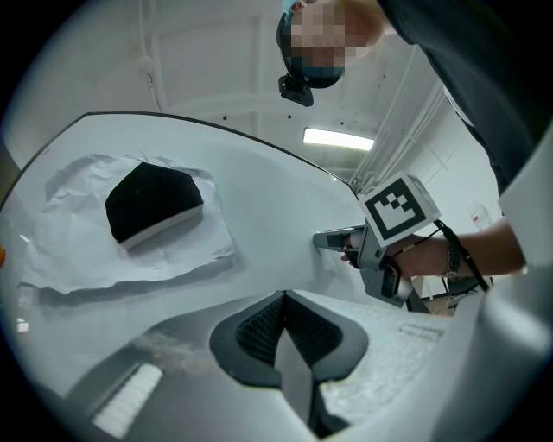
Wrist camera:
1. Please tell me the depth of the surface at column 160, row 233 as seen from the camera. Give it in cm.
The depth is 12.2 cm.
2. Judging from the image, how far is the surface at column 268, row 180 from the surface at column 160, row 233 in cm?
~23.3 cm
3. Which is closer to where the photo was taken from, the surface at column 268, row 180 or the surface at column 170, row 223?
It's the surface at column 170, row 223.
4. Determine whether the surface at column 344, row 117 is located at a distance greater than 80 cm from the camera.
Yes.
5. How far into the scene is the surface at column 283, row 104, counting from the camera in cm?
Approximately 168.8 cm.
